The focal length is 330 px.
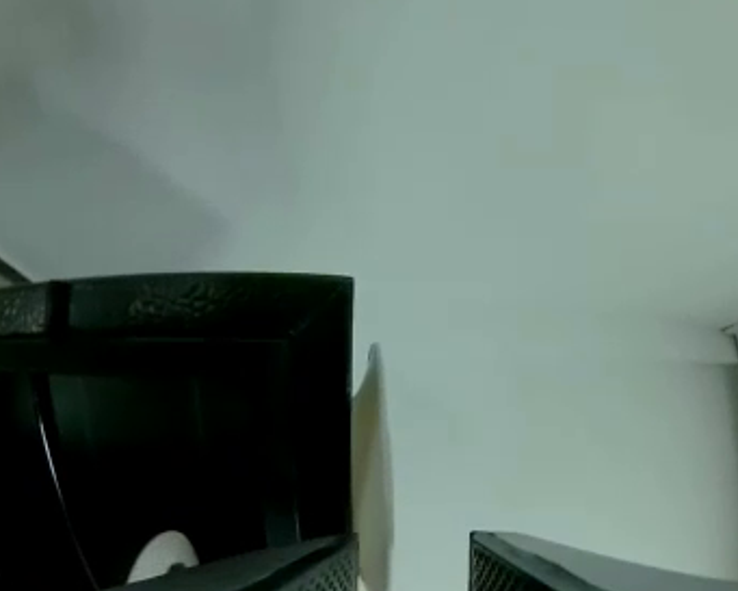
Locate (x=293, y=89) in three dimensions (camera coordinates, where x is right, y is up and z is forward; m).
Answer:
(-0.107, 0.282, 0.434)

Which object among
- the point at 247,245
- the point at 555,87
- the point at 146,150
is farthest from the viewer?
the point at 247,245

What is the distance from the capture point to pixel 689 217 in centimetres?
52.7

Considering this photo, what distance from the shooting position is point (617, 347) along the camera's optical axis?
35.58 inches

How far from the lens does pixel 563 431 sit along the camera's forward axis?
0.81 m

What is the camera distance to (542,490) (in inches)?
29.00

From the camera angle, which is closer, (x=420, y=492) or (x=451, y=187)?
(x=451, y=187)

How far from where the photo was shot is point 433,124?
0.47 m

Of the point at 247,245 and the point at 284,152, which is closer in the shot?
the point at 284,152

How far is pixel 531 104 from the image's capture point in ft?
1.38

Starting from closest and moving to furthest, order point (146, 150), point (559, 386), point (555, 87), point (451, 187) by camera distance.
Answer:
point (555, 87) → point (146, 150) → point (451, 187) → point (559, 386)

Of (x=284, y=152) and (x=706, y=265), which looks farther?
(x=706, y=265)

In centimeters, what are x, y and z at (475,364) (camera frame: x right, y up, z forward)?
(30.2, -19.2, 88.5)

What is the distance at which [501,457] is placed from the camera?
77.8cm

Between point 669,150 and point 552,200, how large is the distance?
0.23 metres

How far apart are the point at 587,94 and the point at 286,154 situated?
1.483 feet

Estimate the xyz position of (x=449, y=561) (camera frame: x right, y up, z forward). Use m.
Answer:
(0.197, -0.698, 0.661)

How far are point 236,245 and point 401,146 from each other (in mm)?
389

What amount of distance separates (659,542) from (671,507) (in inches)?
5.42

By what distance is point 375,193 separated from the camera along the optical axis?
60.1cm

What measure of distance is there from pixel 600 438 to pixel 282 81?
46.01 inches

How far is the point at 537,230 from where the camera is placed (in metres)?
0.65

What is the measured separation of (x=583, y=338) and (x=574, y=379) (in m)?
0.14
